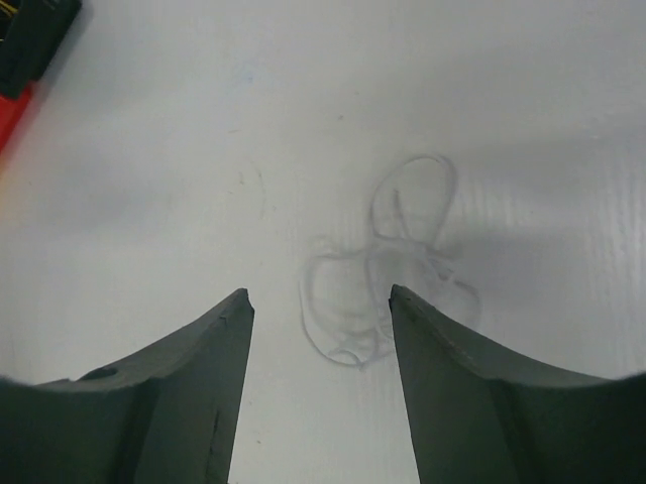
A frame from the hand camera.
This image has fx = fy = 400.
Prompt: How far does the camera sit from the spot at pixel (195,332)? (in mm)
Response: 100

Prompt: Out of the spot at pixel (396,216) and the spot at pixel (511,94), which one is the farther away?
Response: spot at pixel (396,216)

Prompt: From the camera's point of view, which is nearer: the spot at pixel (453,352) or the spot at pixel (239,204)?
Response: spot at pixel (453,352)

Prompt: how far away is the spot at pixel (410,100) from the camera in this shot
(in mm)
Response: 215

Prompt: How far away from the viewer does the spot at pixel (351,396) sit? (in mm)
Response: 245

